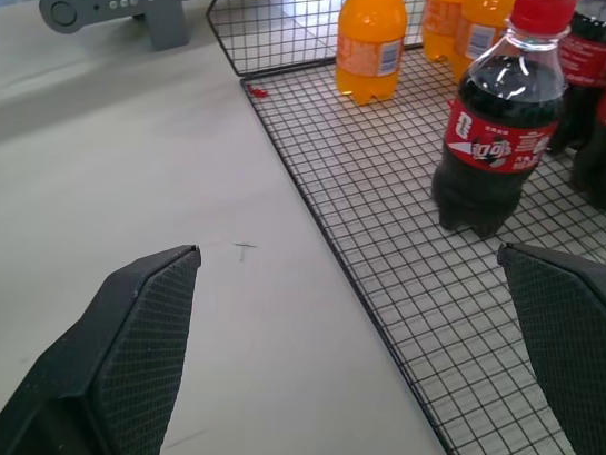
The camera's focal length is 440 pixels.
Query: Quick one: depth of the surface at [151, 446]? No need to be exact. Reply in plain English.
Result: The depth of the surface at [151, 446] is 7 cm.
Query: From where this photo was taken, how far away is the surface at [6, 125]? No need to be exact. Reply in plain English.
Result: The surface at [6, 125] is at a depth of 40 cm.
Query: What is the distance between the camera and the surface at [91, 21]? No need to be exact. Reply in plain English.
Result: The z-distance from the camera to the surface at [91, 21] is 45 cm.
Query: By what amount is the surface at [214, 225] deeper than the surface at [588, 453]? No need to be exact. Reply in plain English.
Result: Depth-wise, the surface at [214, 225] exceeds the surface at [588, 453] by 25 cm.
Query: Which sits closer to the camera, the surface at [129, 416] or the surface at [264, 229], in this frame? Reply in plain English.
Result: The nearer to the camera, of the surface at [129, 416] and the surface at [264, 229], is the surface at [129, 416].
